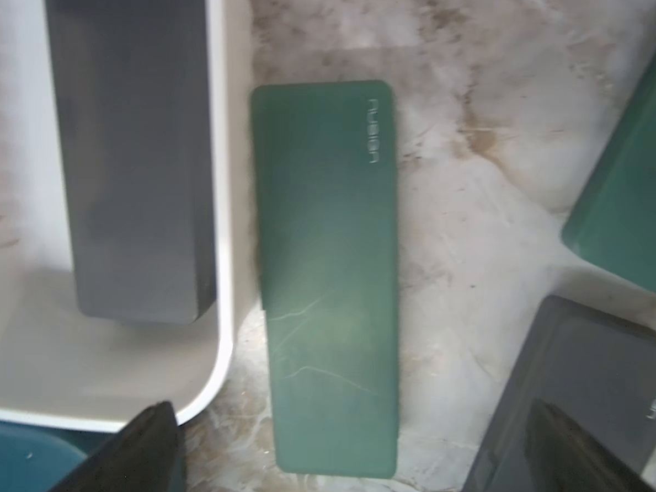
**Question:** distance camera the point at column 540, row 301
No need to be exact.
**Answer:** 8 inches

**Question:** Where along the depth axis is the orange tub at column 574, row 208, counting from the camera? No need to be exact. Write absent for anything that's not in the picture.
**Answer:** absent

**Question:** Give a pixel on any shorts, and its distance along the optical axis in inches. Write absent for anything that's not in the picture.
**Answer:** absent

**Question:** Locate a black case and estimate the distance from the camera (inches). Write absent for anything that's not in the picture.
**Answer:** column 593, row 381, 7 inches

